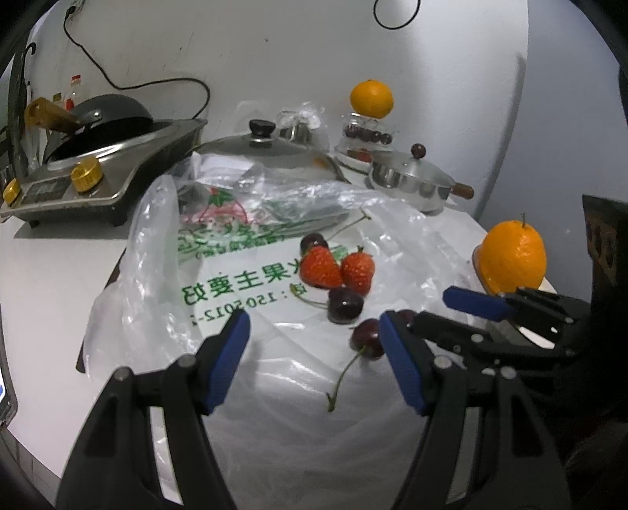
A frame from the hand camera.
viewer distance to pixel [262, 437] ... 4 in.
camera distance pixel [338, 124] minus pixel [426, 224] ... 13 in.
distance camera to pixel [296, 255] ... 9 in.
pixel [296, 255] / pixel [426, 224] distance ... 6 in.
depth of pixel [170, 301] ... 5 in.
